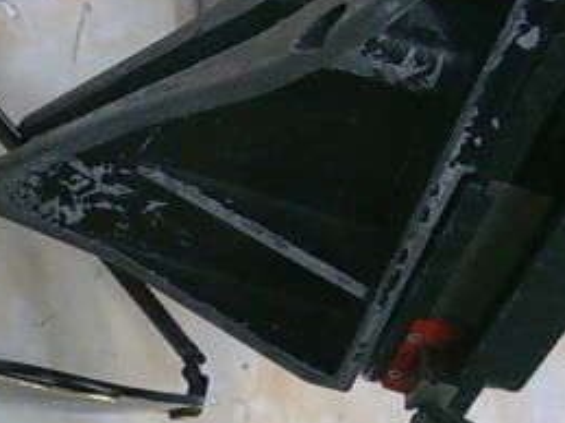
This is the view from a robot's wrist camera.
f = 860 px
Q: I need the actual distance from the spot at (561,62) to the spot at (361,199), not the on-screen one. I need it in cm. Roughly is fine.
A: 4 cm
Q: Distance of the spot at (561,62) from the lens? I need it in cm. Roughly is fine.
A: 12 cm
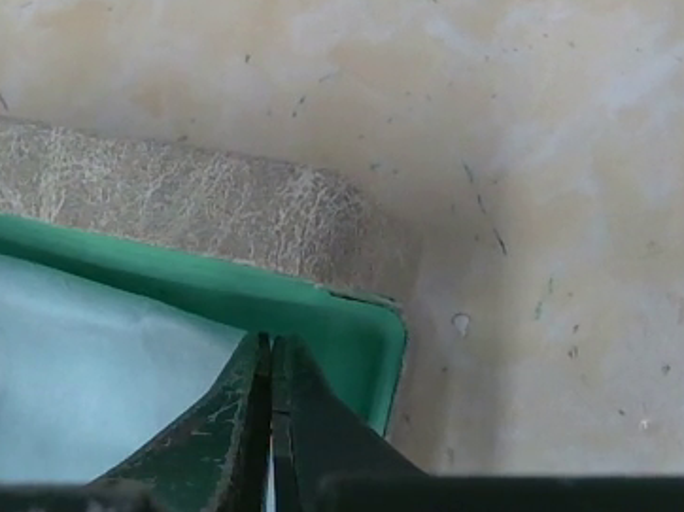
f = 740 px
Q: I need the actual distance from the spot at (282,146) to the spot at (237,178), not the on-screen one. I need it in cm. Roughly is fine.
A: 9 cm
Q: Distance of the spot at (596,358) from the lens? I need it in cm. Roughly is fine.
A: 17 cm
